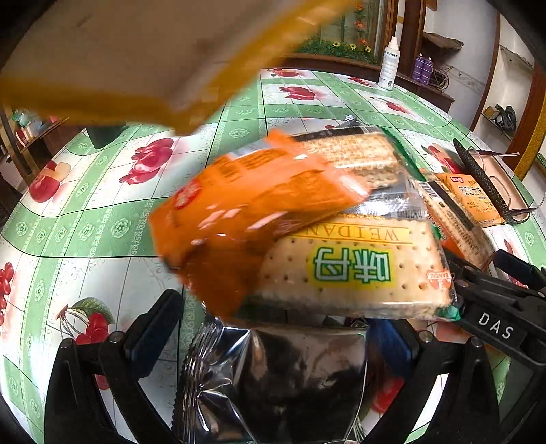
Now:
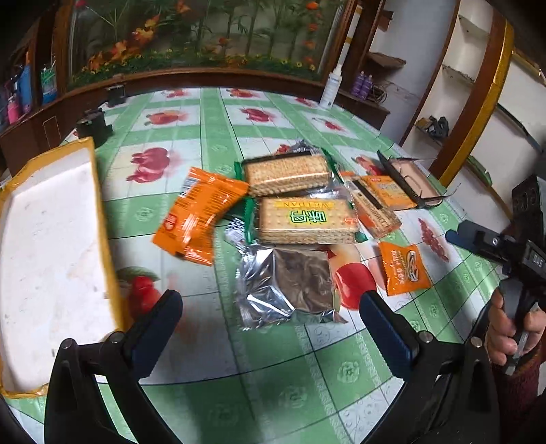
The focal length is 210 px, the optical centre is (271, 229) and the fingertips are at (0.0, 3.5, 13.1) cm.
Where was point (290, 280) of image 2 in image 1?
[269, 393]
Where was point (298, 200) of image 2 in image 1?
[338, 221]
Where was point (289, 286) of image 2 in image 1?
[265, 403]
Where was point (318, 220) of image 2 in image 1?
[374, 277]
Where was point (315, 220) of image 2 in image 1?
[366, 278]
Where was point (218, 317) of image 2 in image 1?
[166, 400]
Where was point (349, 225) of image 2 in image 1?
[436, 293]
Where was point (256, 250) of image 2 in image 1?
[222, 327]
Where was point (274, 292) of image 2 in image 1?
[232, 409]
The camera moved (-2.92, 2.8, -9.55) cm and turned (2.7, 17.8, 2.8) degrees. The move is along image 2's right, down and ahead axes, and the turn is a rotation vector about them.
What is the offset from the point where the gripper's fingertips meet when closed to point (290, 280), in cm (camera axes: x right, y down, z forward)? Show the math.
Same point in image 1: (269, 393)
Lens distortion: too large to triangulate
Estimated depth: about 14.7 cm
Right of the camera = (x - centre x) * depth / focal length = (290 - 271) * 14.7 / 210 = 1.3 cm
Down from the camera = (y - centre y) * depth / focal length = (280 - 229) * 14.7 / 210 = 3.6 cm
From the fingertips = (right, down, depth) - fingertips = (1.3, 3.6, 14.7) - (0.0, 3.5, 13.1) = (1.3, 0.1, 1.6) cm
Between the fingers? no
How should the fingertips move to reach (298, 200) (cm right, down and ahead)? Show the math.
Same point in image 1: (338, 221)
Lens distortion: small
Without the rotation = (338, 221) rotated by (-2.7, -17.8, -2.8) degrees = (270, 230)
Disparity in y = 230 - 200 = 30 px
Pixels from centre = 230 - 229 = 1 px
Depth = (focal length * move down - pixels from centre * move ahead) / disparity = (210 * 2.8 - 1 * (-9.55)) / 30 = (588 - (-9.55)) / 30 = 597.55 / 30 = 19.9 cm
Right of the camera = (x - centre x) * depth / focal length = (298 - 271) * 19.9 / 210 = 2.6 cm
Down from the camera = (y - centre y) * depth / focal length = (200 - 229) * 19.9 / 210 = -2.7 cm
From the fingertips = (right, down, depth) - fingertips = (2.6, -2.7, 19.9) - (0.0, 3.5, 13.1) = (2.6, -6.2, 6.8) cm
Between the fingers? no
